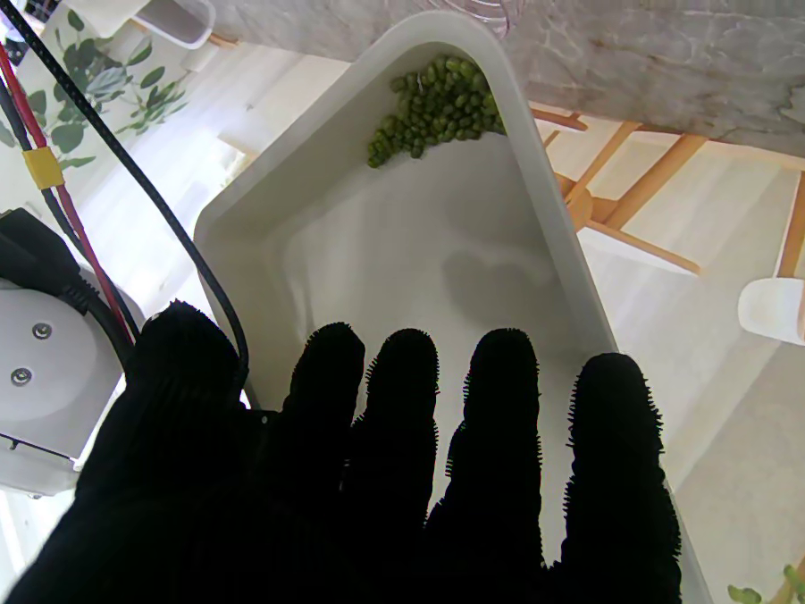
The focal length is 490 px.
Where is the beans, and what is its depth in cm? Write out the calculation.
Position in the image: (437, 106)
Edge pixels: (416, 70), (436, 146)
Size in pixels = √((436 - 416)² + (146 - 70)²) = 79 px
Real size ≈ 3.0 cm
Depth = focal length × real size / size in pixels = 490 × 3.0 / 79 = 18.6 cm
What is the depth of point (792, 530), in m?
0.273
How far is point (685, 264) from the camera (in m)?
0.368
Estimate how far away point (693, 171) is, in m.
0.397
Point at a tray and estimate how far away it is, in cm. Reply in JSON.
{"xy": [437, 249], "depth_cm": 22.2}
